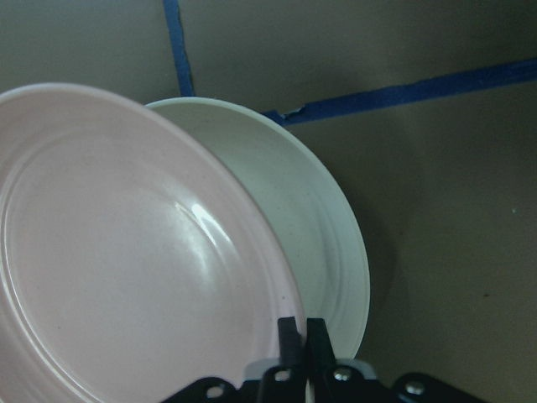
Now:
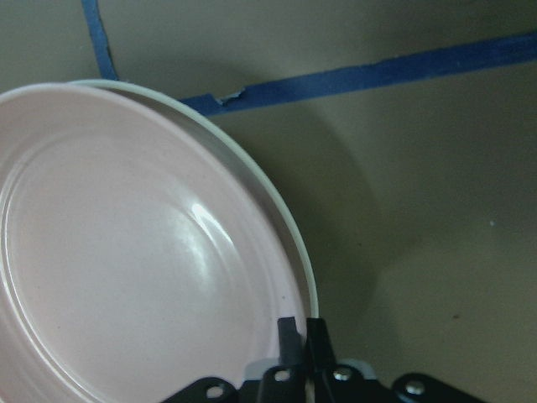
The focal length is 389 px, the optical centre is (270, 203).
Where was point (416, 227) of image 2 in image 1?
[449, 217]
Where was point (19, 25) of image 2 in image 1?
[115, 57]
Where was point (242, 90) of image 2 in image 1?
[303, 106]
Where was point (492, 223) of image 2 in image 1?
[513, 211]
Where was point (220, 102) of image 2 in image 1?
[283, 117]
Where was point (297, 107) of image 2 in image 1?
[349, 118]
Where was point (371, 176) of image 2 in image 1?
[410, 174]
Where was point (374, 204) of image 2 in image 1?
[413, 198]
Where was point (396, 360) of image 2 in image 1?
[433, 338]
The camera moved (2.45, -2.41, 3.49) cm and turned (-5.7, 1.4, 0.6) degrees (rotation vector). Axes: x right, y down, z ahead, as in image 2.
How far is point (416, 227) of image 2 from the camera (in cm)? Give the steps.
Same point in image 1: (449, 217)
Lens distortion: small
Corrected for the turn = (449, 217) rotated by (5.7, -1.4, -0.6) degrees = (438, 177)
Parallax in y = 177 − 227 = -50 px
Pixels from centre = 177 − 203 = -26 px
Depth = (focal length × move down − pixels from centre × move ahead) / parallax = (389 × (-2.41) − (-26) × 3.49) / (-50) = (-937.49 − (-90.74)) / (-50) = -846.75 / (-50) = 16.9 cm
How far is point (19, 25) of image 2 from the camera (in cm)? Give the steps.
Same point in image 1: (115, 57)
Lens distortion: small
Corrected for the turn = (115, 57) rotated by (5.7, -1.4, -0.6) degrees = (95, 11)
Parallax in x = 95 − 19 = 76 px
Pixels from centre = 95 − 270 = -175 px
Depth = (focal length × move right − pixels from centre × move ahead) / parallax = (389 × 2.45 − (-175) × 3.49) / 76 = (953.05 − (-610.75)) / 76 = 1563.8 / 76 = 20.6 cm
